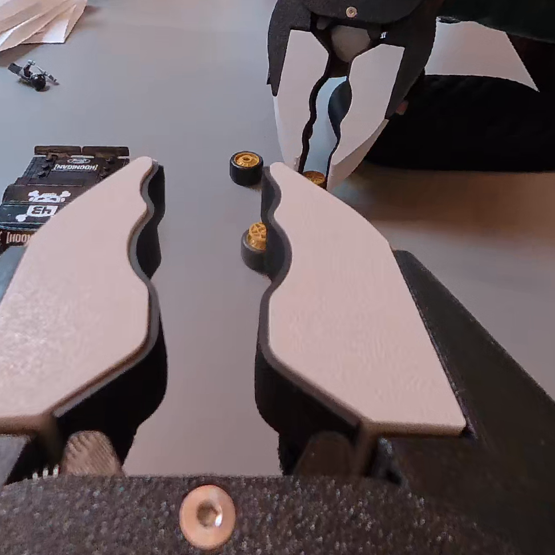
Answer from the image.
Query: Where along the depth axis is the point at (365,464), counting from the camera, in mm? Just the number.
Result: 72
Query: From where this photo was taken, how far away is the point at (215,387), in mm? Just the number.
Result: 219
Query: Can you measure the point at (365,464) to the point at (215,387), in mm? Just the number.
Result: 155
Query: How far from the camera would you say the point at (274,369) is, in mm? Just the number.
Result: 74
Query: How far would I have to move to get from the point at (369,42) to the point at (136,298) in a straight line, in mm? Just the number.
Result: 255
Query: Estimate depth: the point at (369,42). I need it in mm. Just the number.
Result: 271
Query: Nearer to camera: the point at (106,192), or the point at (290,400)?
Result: point at (290,400)
